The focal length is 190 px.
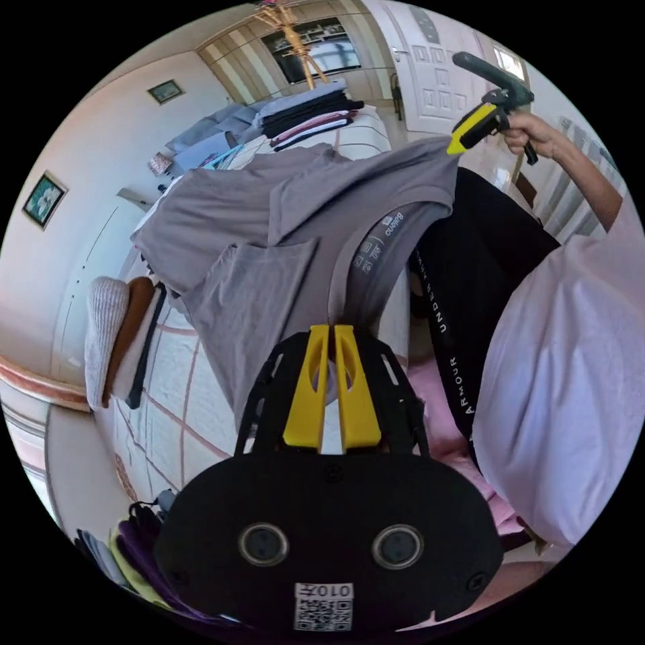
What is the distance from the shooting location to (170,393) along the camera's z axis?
1.069 ft

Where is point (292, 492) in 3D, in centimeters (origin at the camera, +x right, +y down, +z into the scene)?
(-1.0, 4.7, 4.1)

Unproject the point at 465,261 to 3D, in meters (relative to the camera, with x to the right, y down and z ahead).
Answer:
(0.223, -0.109, 0.238)

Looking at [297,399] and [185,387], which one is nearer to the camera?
[297,399]

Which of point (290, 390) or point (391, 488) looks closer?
point (391, 488)

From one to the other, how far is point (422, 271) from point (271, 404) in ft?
1.106

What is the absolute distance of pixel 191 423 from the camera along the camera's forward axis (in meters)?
0.280

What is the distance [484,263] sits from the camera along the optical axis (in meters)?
0.224

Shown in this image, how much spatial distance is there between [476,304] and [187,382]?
1.732ft

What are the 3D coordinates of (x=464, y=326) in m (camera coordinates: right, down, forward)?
(0.203, -0.004, 0.231)

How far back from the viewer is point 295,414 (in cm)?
6.9

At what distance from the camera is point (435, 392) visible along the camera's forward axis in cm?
35.7

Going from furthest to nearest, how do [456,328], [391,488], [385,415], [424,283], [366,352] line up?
1. [424,283]
2. [456,328]
3. [366,352]
4. [385,415]
5. [391,488]

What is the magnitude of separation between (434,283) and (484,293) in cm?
8.7

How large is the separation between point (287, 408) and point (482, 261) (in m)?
0.337

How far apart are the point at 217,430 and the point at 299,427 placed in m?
0.284

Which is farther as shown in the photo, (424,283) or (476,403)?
(424,283)

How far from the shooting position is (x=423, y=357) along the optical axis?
16.16 inches

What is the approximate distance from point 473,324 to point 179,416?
55.7 centimetres

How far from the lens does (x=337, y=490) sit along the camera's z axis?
0.138ft

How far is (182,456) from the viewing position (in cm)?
27.3

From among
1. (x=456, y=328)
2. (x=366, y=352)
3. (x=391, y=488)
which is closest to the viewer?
(x=391, y=488)

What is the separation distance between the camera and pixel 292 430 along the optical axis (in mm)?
64
